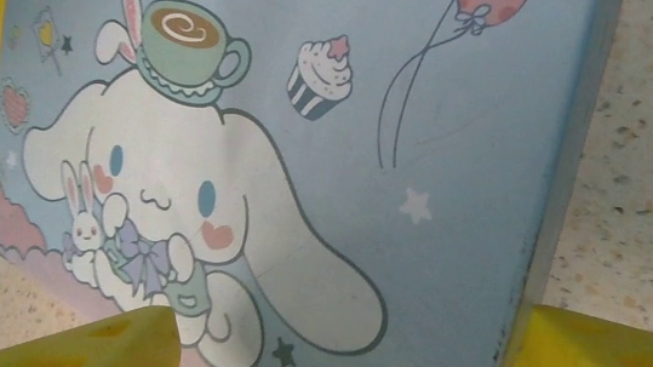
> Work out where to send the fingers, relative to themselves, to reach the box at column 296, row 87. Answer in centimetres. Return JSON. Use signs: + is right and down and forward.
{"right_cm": -1.0, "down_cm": -4.2, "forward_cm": 2.2}
